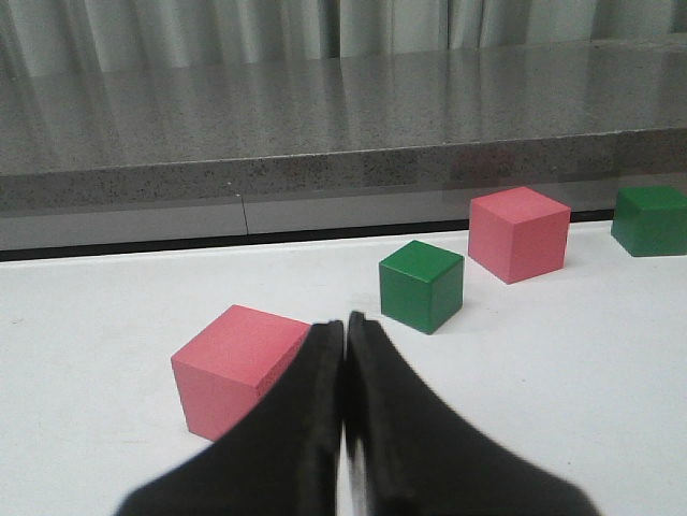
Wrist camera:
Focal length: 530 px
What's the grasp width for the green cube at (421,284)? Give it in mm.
Around 63 mm
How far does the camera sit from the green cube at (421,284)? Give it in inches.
Around 15.0 in
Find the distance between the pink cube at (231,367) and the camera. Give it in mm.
Around 294 mm
